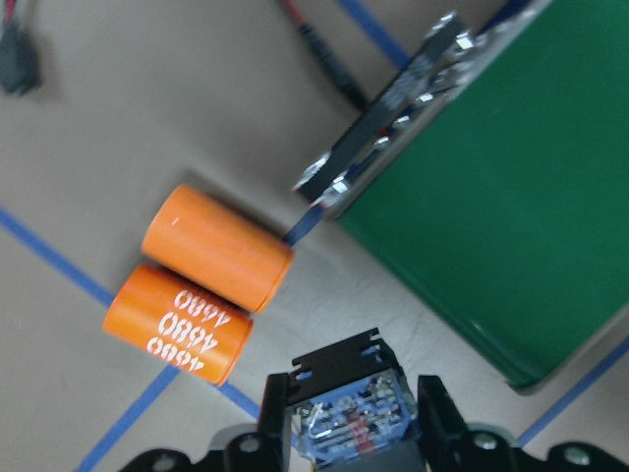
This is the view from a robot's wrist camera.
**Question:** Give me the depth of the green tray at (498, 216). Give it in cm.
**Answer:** 23.3 cm

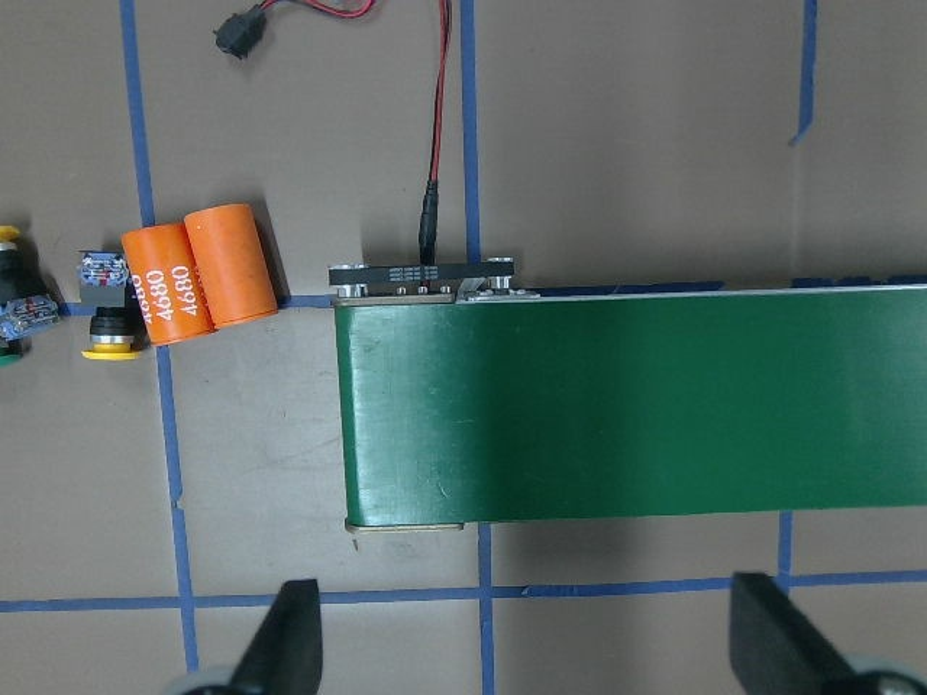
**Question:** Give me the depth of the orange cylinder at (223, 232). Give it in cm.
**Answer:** 45.8 cm

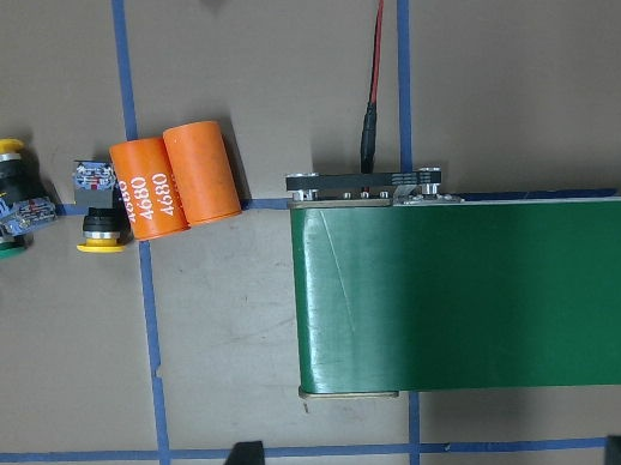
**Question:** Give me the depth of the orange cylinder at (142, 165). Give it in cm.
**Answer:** 45.0 cm

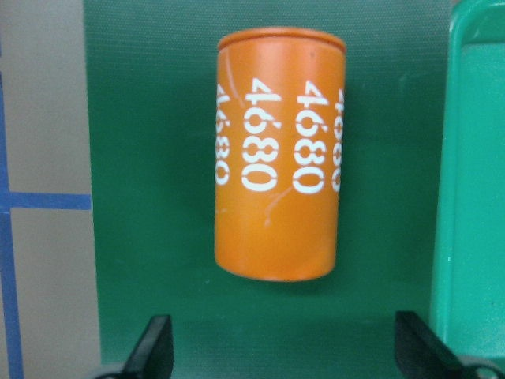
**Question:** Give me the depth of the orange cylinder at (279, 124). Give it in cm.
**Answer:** 12.2 cm

